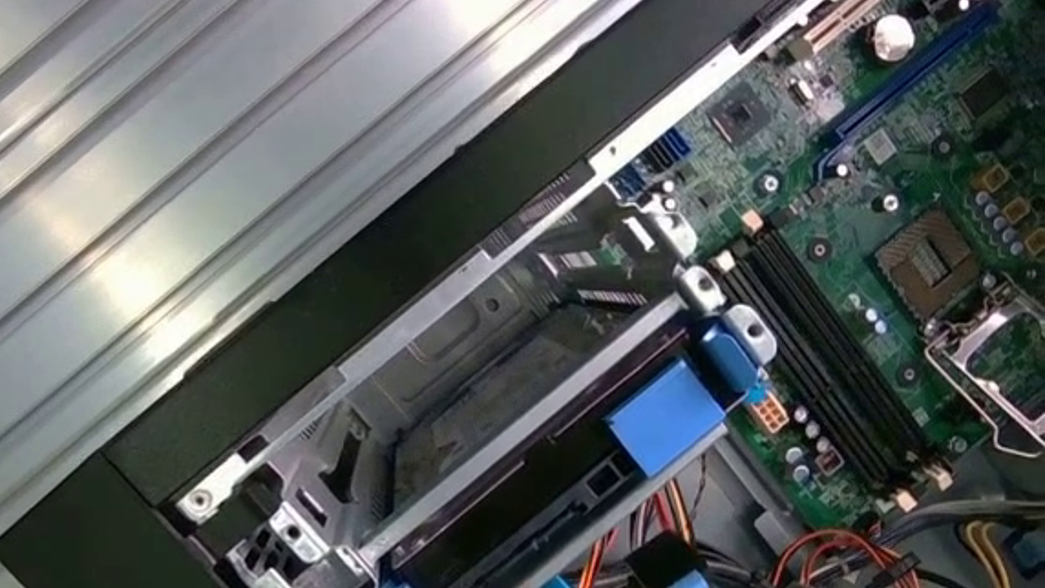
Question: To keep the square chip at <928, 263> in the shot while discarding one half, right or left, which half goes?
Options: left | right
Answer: left

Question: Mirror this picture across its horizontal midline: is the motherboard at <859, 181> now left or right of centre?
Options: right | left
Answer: right

